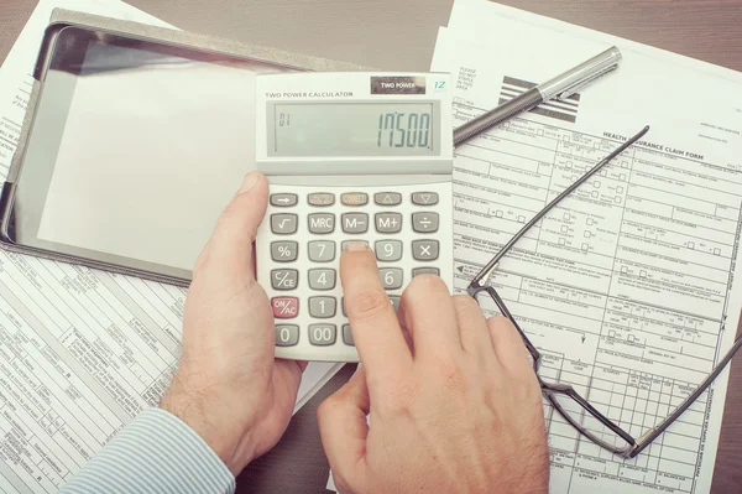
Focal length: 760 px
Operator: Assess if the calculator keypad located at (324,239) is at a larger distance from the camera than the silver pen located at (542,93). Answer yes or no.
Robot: no
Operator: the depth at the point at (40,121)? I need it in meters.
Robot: 0.46 m
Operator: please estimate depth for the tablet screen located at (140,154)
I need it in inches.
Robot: 18 in
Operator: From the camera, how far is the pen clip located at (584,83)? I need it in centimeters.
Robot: 47 cm
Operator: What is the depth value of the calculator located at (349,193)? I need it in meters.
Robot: 0.41 m
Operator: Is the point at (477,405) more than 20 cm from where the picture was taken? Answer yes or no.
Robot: yes
